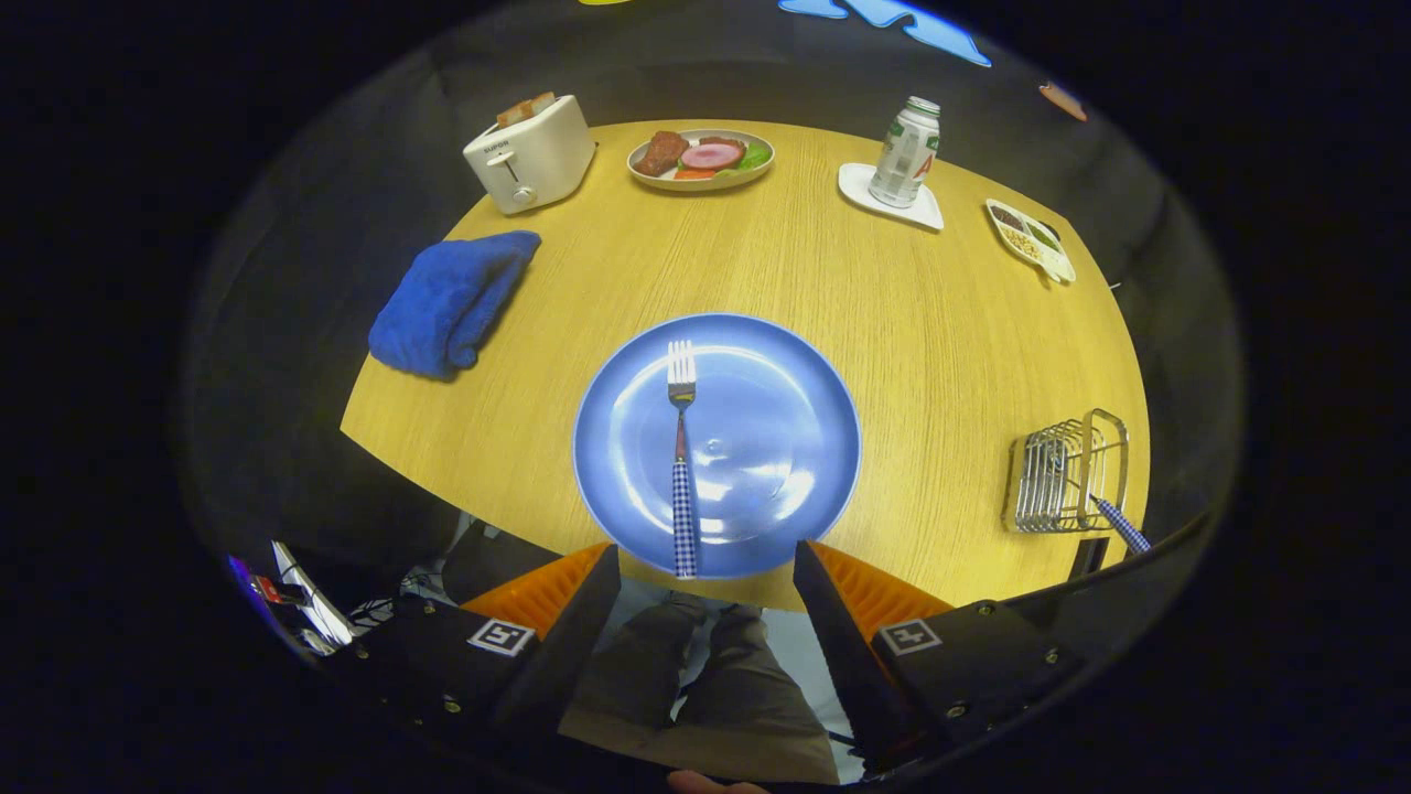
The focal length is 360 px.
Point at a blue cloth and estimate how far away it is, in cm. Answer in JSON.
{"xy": [438, 312], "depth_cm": 26.3}
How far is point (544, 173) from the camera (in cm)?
33.0
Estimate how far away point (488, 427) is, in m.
0.30
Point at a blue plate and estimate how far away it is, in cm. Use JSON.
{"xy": [772, 415], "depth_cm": 27.6}
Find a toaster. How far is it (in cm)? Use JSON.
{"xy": [531, 174], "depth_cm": 32.1}
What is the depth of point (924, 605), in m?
0.08
